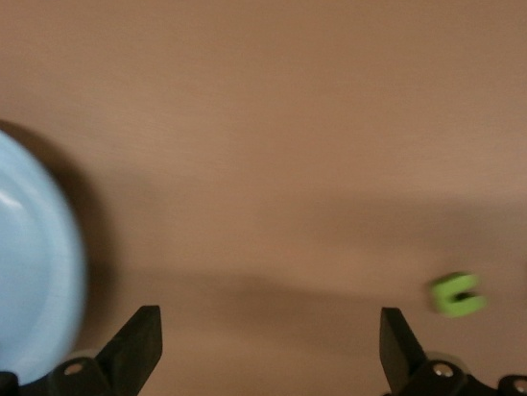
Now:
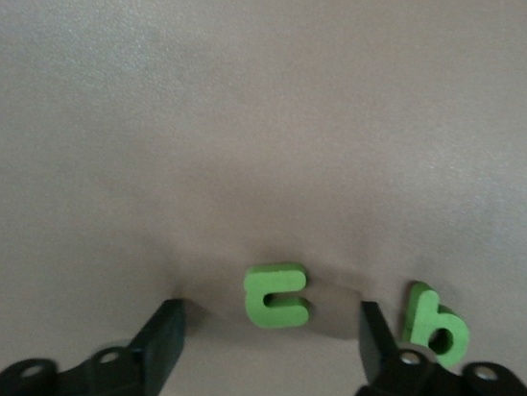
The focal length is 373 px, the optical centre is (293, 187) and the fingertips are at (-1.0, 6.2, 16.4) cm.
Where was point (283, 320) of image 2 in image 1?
[471, 307]
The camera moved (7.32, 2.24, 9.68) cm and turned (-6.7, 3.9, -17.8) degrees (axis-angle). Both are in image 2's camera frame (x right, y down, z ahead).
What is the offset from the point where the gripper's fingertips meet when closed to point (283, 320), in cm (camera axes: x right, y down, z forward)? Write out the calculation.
Same point in image 1: (471, 307)
Lens distortion: small
With the camera's turn undone = (471, 307) rotated by (6.7, -3.9, 17.8) degrees = (400, 300)
Disparity in x = 400 - 283 = 117 px
Pixels from centre = 400 - 293 = 107 px
Depth = (focal length · move right - pixels from centre · move ahead) / disparity = (373 · 7.32 - 107 · 9.68) / 117 = (2730.36 - 1035.76) / 117 = 1694.6 / 117 = 14.5 cm
Right of the camera = (x - centre x) · depth / focal length = (283 - 293) · 14.5 / 373 = -0.4 cm
Down from the camera = (y - centre y) · depth / focal length = (320 - 187) · 14.5 / 373 = 5.2 cm
From the fingertips = (right, down, depth) - fingertips = (-0.4, 5.2, 14.5) - (-1.0, 6.2, 16.4) = (0.6, -1.0, -1.9) cm
Would the fingertips close on that exact spot? maybe
